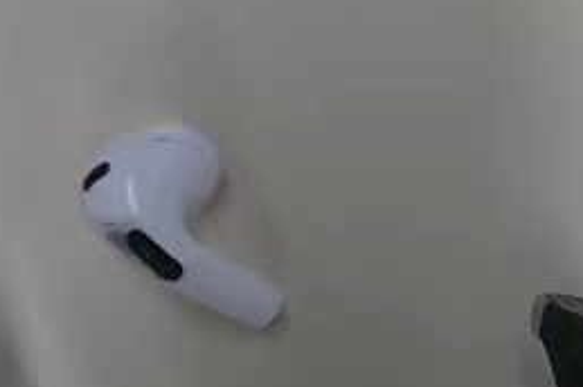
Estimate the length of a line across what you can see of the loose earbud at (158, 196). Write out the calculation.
Physical size ≈ 2.6 cm
Opposite edges: (131, 133), (207, 309)
Size in pixels = √((207 − 131)² + (309 − 133)²) = 192 px
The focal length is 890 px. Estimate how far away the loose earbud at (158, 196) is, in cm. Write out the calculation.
Distance from the camera = focal length × physical size ÷ size in pixels = 890 × 2.6 ÷ 192 = 12.1 cm
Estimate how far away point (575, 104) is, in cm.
12.3
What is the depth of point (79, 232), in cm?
12.2
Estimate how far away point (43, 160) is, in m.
0.120
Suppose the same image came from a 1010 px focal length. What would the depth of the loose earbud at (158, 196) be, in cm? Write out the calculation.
Distance from the camera = focal length × physical size ÷ size in pixels = 1010 × 2.6 ÷ 192 = 13.7 cm
